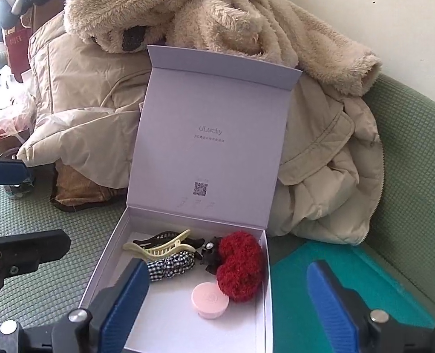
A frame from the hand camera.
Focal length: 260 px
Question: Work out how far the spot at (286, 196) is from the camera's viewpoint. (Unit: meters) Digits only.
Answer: 0.437

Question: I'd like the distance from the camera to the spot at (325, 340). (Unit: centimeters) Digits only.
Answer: 30.1

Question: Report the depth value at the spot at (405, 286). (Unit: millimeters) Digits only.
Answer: 401

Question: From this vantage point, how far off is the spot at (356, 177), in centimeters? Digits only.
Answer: 43.7

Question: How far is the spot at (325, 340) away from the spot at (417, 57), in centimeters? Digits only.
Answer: 63.1

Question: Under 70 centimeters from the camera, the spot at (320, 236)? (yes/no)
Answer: yes

